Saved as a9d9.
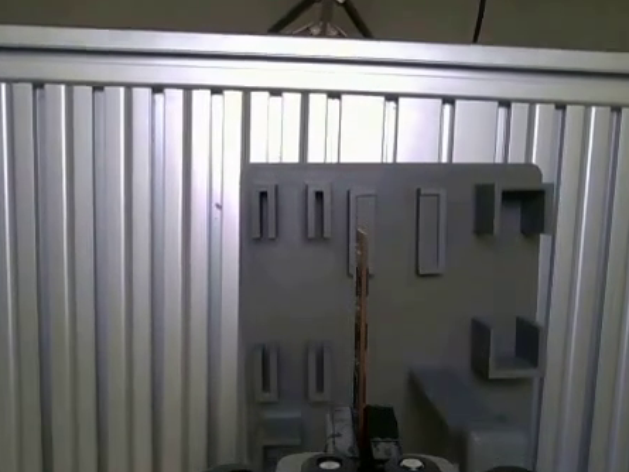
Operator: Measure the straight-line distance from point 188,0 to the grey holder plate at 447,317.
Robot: 95.1 cm
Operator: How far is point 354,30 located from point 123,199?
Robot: 65.2 cm
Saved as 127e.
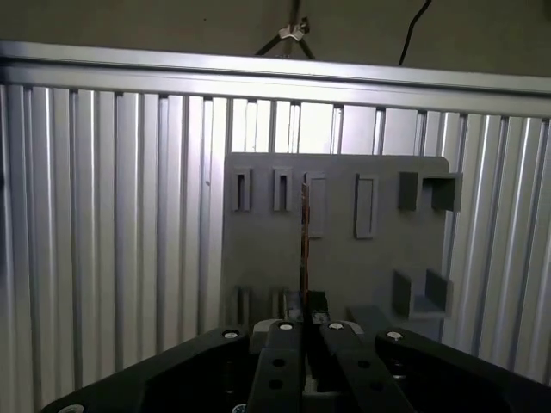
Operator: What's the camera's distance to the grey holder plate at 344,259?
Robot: 31.8 cm
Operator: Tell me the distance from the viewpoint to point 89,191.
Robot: 31.1 cm
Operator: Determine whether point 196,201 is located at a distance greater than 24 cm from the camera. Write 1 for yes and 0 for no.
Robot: 1
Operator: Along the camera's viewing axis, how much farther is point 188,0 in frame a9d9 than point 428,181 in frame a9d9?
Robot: 73.2 cm
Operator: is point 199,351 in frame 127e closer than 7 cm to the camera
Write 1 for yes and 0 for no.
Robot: 0
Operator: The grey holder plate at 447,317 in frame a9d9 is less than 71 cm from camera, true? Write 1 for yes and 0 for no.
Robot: 1
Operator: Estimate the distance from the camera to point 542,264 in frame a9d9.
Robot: 39.7 cm
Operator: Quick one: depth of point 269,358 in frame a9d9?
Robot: 36.9 cm
